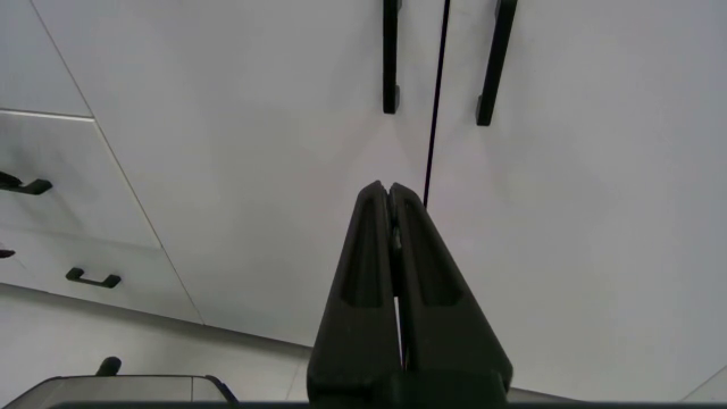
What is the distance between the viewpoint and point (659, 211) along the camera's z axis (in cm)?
35.4

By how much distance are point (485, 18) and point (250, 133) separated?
0.250 meters

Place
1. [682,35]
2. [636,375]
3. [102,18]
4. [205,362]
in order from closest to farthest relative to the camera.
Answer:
[682,35] → [102,18] → [636,375] → [205,362]

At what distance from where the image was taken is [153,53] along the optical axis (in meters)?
0.355

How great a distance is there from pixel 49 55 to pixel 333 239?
14.33 inches

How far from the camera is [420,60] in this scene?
1.025ft

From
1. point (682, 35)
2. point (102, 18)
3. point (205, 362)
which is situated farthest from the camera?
point (205, 362)

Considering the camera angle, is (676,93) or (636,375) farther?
(636,375)

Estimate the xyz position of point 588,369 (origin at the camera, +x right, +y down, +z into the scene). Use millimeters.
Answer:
(328, 236, 545)

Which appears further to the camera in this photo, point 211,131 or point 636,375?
point 636,375

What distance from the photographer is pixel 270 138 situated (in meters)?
0.393

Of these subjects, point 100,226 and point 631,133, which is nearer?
point 631,133

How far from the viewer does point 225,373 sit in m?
0.728

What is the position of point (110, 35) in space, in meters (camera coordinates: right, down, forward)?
(-0.244, -0.166, 0.351)

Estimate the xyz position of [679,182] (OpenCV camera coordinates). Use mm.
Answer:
(281, -24, 330)

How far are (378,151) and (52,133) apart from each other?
16.14 inches

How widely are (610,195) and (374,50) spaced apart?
0.850 ft

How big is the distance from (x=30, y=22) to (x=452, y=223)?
1.560 feet

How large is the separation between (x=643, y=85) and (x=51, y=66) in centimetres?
56.1

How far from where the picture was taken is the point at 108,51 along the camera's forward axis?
364 millimetres

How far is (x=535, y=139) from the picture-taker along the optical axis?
1.077 ft

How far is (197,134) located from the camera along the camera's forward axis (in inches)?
16.10

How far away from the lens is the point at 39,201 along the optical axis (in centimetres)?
56.0
